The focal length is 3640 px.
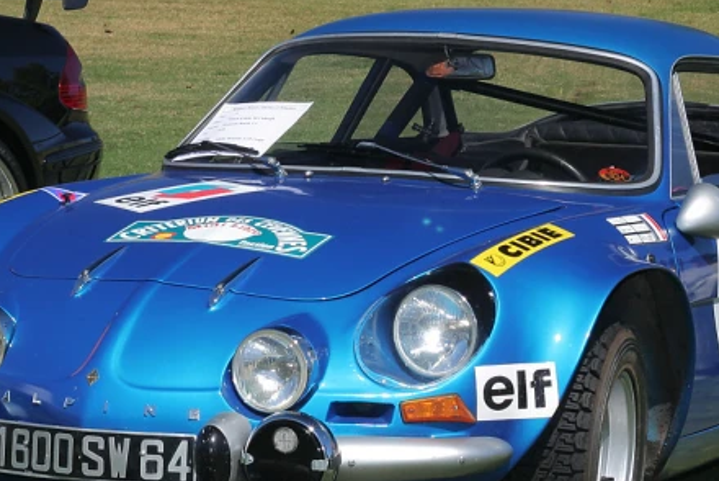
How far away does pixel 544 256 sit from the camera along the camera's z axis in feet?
28.3

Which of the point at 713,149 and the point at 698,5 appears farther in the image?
the point at 698,5

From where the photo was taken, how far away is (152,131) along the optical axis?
2789 centimetres

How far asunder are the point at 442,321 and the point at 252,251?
62cm

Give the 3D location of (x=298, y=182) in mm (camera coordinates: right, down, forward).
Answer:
(-171, -162, 10164)

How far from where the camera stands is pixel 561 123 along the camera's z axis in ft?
35.7

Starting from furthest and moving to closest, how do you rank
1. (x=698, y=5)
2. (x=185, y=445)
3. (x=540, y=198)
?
1. (x=698, y=5)
2. (x=540, y=198)
3. (x=185, y=445)

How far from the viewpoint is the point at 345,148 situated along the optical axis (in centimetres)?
1058

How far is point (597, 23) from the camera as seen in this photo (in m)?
11.2

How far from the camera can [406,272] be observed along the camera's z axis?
27.7ft

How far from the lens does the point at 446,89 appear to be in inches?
436

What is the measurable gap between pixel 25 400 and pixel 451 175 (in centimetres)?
214

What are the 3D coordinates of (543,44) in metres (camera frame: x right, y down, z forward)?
(0.55, -0.59, 10.97)

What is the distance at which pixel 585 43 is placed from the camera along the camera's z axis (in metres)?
10.9

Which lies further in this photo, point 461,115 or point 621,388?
point 461,115

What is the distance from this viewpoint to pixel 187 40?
4361cm

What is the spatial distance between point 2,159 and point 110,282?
671 centimetres

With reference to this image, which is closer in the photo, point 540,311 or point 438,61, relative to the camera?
point 540,311

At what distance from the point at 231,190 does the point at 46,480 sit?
1.87 metres

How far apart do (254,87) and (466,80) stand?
73 centimetres

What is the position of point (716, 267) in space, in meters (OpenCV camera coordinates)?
(0.96, 0.07, 9.74)

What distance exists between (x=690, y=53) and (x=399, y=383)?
3209 mm

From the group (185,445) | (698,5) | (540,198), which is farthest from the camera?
(698,5)
